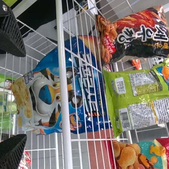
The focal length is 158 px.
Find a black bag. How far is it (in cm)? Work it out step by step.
Position in the image: (138, 36)
Edges: (101, 40), (168, 30)
Span in pixels = √((168 - 101)² + (40 - 30)²) = 68 px
True span ≈ 17.4 cm
Depth = focal length × true span / span in pixels = 158 × 17.4 / 68 = 40.4 cm
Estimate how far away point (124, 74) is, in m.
0.360
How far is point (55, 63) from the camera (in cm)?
43.8
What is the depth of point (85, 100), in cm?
40.4
